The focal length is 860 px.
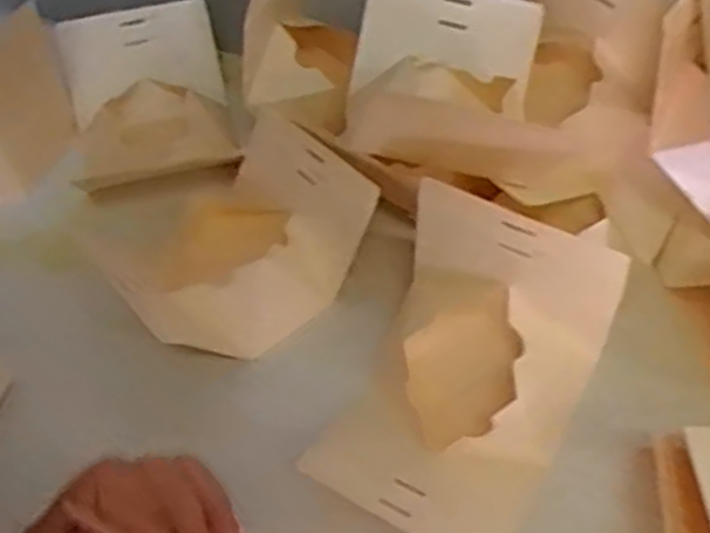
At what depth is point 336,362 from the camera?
1.811ft

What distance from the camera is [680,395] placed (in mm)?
559

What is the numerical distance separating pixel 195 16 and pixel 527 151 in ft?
1.054

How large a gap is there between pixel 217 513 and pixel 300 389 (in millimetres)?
250

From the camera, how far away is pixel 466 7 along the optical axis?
61.9cm

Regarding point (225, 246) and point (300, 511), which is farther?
point (225, 246)

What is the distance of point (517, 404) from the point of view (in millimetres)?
490

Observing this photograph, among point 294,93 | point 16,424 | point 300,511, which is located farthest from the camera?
point 294,93

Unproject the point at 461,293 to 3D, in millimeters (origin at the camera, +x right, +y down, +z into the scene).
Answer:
(65, 17, 530)

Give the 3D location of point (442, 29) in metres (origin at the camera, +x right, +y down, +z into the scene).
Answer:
(0.062, -0.168, 0.615)

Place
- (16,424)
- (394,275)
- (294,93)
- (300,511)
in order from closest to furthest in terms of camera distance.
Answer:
(300,511)
(16,424)
(394,275)
(294,93)

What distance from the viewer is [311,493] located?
492mm

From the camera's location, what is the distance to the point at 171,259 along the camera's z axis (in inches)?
25.61

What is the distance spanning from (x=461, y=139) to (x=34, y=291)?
0.311 metres

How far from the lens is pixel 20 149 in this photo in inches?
27.12

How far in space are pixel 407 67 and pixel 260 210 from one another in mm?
150

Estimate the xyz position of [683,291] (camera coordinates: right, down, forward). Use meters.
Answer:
(0.227, 0.017, 0.599)

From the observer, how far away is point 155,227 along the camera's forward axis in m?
0.658

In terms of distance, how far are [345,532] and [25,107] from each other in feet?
1.303

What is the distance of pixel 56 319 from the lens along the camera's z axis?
0.596 metres

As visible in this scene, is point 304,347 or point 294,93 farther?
point 294,93

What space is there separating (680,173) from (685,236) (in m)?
0.054
